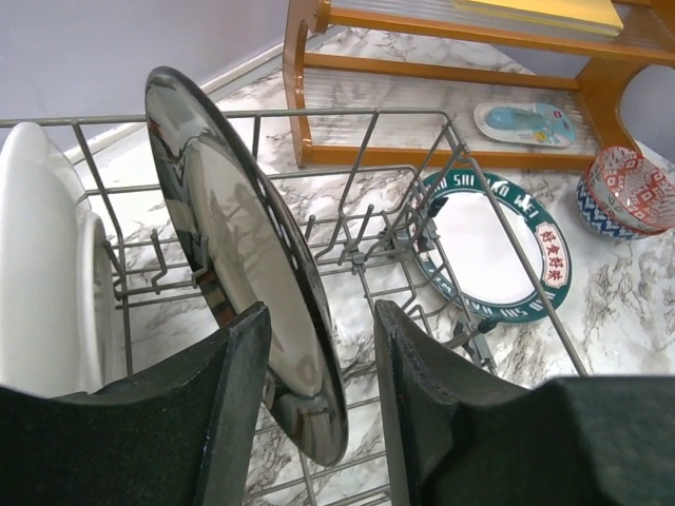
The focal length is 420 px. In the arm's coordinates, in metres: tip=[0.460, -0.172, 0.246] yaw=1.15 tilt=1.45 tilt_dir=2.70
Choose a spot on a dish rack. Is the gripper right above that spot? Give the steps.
Dish rack: at (348, 253)
Where the gripper would land: (317, 319)
Error right in the picture ~ 0.053 m
Error up in the picture ~ 0.150 m
Picture right, in the arm's axes = (cos(yaw), sin(yaw)) = (cos(1.15), sin(1.15)) = (0.408, 0.913)
Picture up, in the arm's axes = (-sin(yaw), cos(yaw)) = (-0.913, 0.408)
Move = error right * picture right + error up * picture up = 0.053 * (0.408, 0.913) + 0.150 * (-0.913, 0.408) = (-0.115, 0.110) m
Target = tip + move = (0.460, -0.172) + (-0.115, 0.110) = (0.345, -0.062) m
Distance to move = sqrt((-0.115)**2 + 0.110**2) = 0.159 m
Lined up (within 0.02 m)? 0.159 >= 0.02, so no
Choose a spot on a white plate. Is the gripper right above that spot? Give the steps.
White plate: at (55, 345)
Where the gripper would land: (317, 319)
Error right in the picture ~ -0.096 m
Error up in the picture ~ -0.008 m
Picture right, in the arm's axes = (cos(yaw), sin(yaw)) = (cos(1.15), sin(1.15)) = (0.408, 0.913)
Picture up, in the arm's axes = (-sin(yaw), cos(yaw)) = (-0.913, 0.408)
Move = error right * picture right + error up * picture up = -0.096 * (0.408, 0.913) + (-0.008) * (-0.913, 0.408) = (-0.032, -0.091) m
Target = tip + move = (0.460, -0.172) + (-0.032, -0.091) = (0.428, -0.263) m
Distance to move = sqrt((-0.032)**2 + (-0.091)**2) = 0.096 m
Lined up (within 0.02 m)? 0.096 >= 0.02, so no
